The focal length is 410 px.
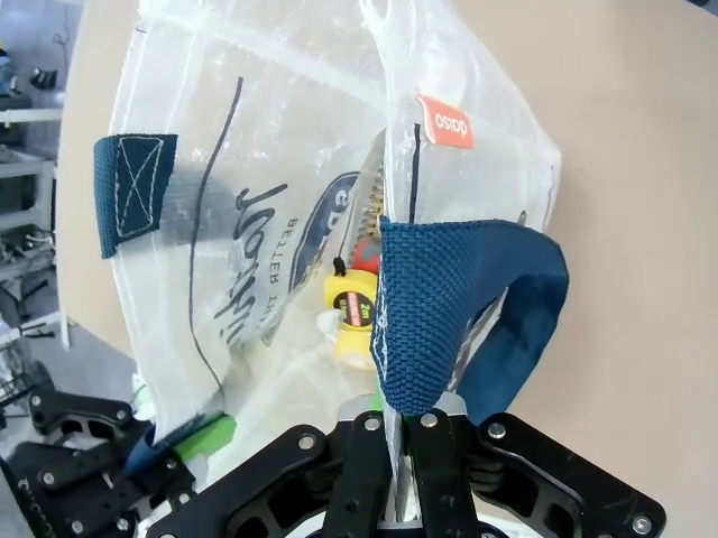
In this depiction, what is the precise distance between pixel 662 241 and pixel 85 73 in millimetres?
758

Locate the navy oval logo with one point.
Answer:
(325, 231)

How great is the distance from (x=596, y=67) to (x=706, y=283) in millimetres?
221

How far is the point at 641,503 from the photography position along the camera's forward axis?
65 millimetres

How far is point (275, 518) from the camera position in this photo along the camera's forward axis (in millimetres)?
87

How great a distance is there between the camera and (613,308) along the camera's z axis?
1.046 ft

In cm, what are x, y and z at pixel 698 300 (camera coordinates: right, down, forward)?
(31.6, 2.3, 28.6)

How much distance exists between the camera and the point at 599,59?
0.273m

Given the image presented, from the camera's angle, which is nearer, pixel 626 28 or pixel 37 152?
pixel 626 28

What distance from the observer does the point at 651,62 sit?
0.255m

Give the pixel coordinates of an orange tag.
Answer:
[448,122]

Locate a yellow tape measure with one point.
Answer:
(358, 306)

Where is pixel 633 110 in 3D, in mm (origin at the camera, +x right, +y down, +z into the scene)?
(235, -144, 274)

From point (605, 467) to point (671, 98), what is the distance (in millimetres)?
377

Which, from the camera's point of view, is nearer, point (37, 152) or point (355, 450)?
point (355, 450)

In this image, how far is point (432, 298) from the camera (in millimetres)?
89

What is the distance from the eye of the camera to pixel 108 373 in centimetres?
201.7

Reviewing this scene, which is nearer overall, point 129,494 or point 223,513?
point 223,513

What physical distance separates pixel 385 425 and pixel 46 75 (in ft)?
9.209

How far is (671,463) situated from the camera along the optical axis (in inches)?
12.66
